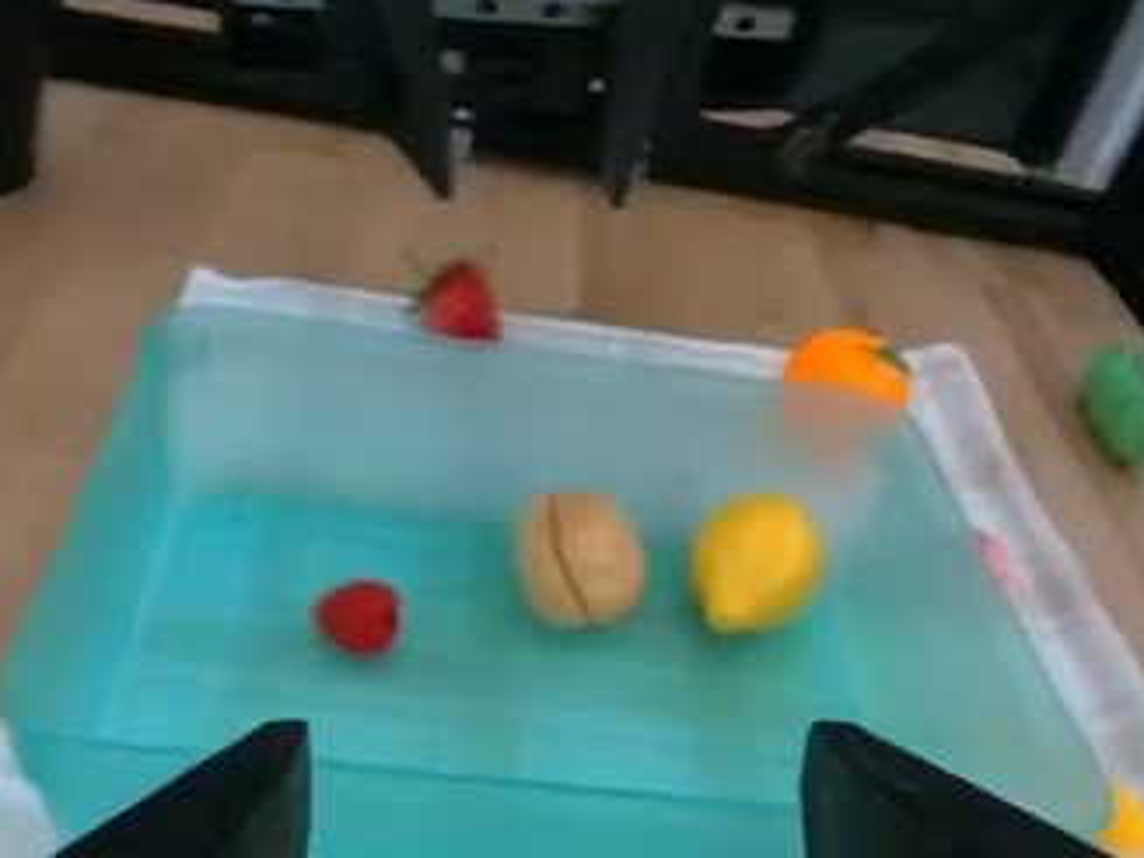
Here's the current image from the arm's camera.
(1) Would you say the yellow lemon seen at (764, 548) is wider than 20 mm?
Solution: Yes.
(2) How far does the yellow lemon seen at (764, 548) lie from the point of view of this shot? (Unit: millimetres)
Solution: 364
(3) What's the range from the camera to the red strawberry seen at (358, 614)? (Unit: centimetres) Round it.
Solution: 34
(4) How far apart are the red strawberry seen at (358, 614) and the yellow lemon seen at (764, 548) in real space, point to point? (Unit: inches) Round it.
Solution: 5
